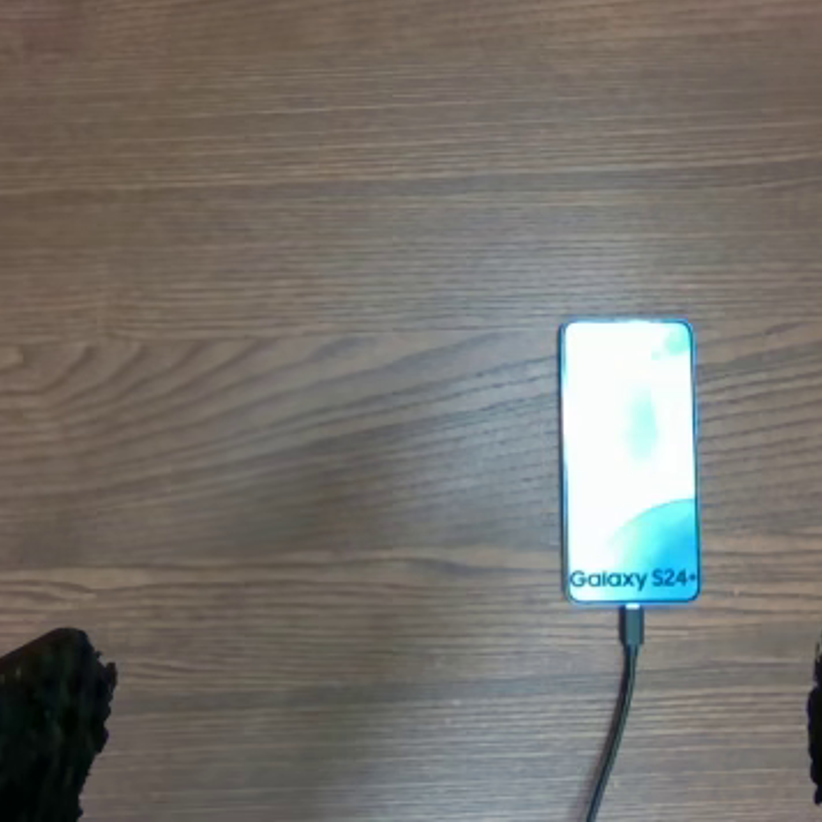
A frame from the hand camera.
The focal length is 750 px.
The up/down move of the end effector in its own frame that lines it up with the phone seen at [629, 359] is 9 cm down.
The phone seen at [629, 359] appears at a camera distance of 42 cm.
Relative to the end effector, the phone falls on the right.
